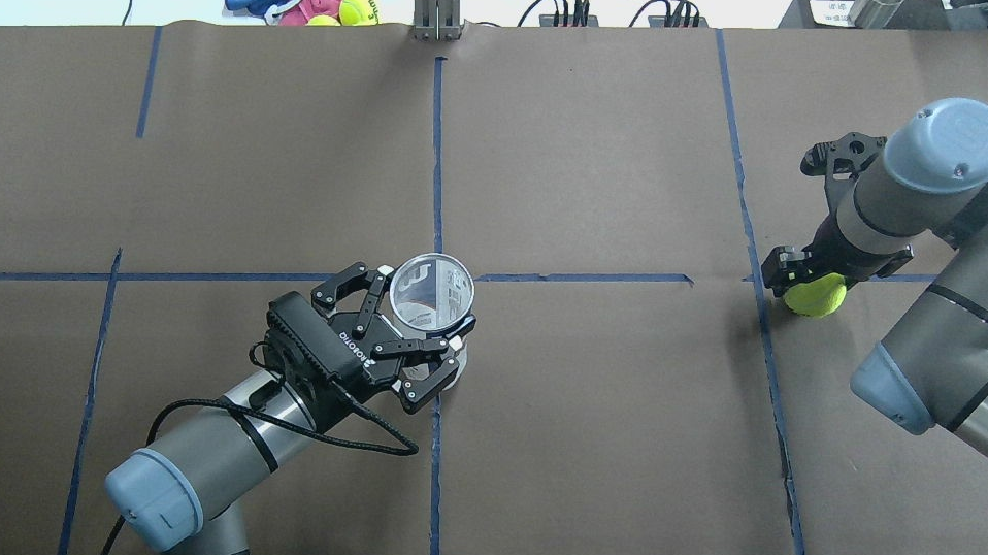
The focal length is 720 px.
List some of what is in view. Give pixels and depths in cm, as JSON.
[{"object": "white tennis ball can", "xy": [431, 292], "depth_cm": 74.7}, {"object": "pink and blue toy pile", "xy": [277, 9], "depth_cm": 116.3}, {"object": "aluminium frame post", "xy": [435, 14], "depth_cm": 99.0}, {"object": "yellow ball among toys", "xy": [356, 9], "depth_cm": 111.3}]
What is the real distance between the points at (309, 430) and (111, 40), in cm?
77.1
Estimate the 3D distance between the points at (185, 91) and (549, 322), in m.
0.59
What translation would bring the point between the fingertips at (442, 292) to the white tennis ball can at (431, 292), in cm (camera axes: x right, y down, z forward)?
-1.3, -0.7, 6.9
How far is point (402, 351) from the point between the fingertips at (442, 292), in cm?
8.4
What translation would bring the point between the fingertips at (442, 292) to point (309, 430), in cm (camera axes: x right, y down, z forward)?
-10.7, 12.1, -9.2
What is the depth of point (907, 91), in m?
1.00
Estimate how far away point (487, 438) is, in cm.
82.2
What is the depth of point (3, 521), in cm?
78.8
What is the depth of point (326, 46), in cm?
102.6
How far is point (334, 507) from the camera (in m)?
0.80
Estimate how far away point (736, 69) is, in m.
1.02
